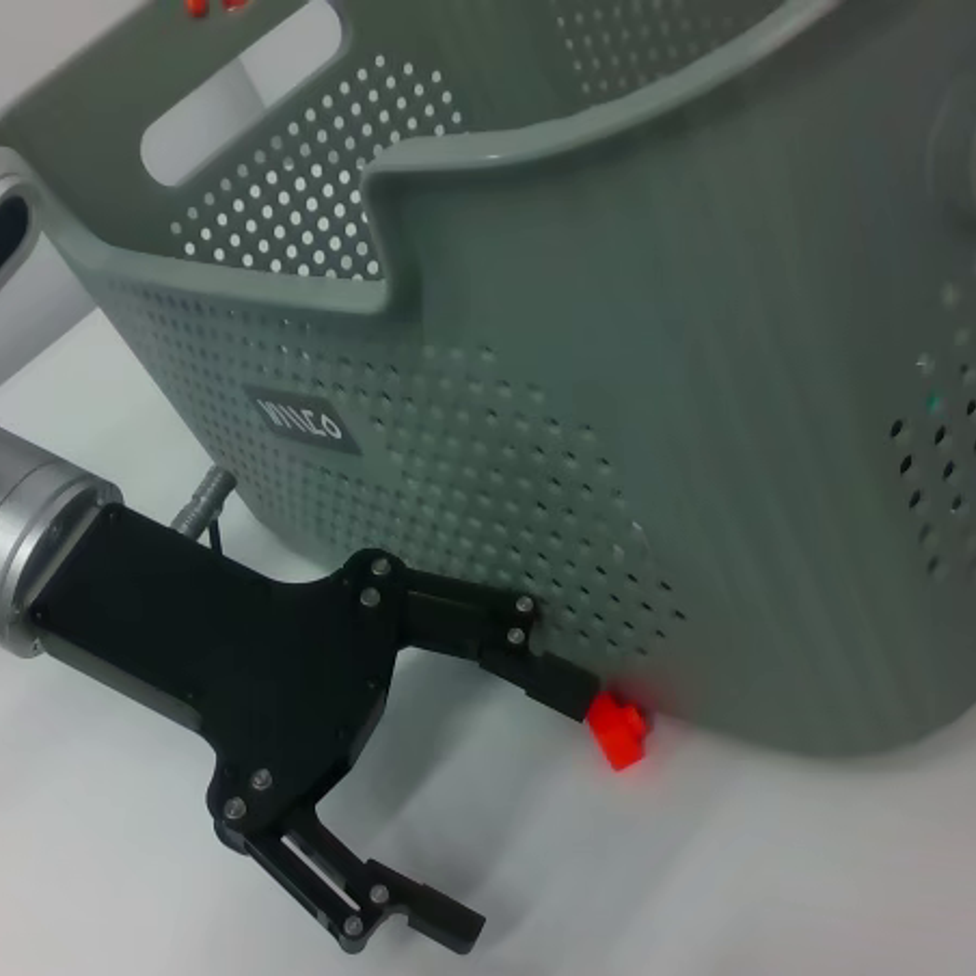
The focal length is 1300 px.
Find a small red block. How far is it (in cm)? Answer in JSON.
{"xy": [620, 728], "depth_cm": 37.3}
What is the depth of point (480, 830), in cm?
38.6
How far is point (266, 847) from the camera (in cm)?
31.2
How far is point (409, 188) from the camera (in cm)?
25.6
